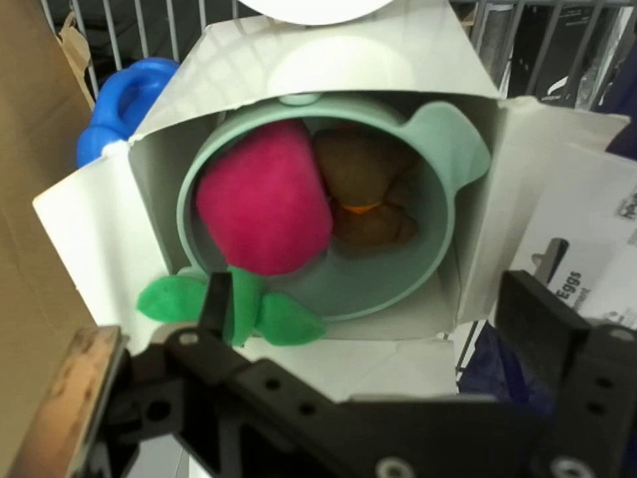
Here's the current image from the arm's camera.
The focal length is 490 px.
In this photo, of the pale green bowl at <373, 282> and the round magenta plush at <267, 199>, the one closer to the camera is the round magenta plush.
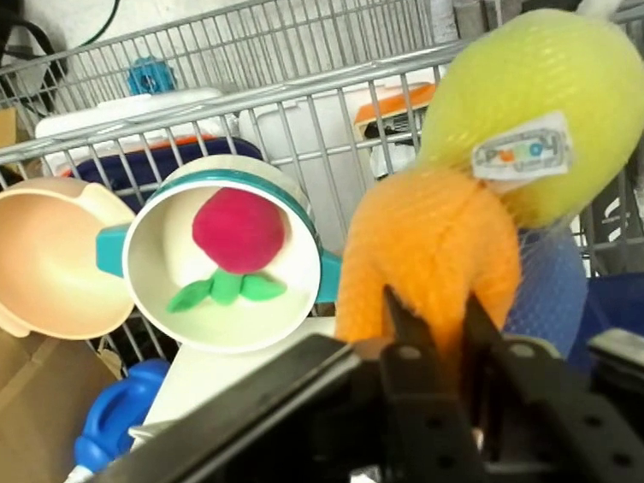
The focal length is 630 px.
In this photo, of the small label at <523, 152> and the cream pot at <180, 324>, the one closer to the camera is the small label.
